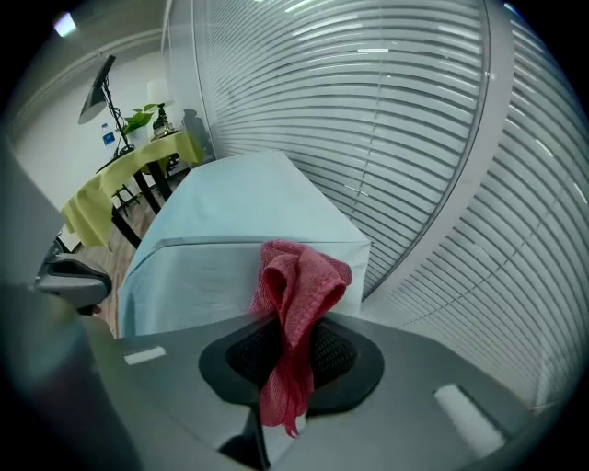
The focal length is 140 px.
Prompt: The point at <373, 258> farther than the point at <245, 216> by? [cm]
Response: about 23.6 centimeters

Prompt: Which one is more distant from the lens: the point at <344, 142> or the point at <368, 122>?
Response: the point at <344, 142>

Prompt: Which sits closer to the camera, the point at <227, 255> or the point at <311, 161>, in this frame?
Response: the point at <227, 255>

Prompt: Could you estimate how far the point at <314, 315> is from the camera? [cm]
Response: about 7.6 centimeters

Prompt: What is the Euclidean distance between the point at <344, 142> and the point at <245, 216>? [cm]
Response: about 28.5 centimeters

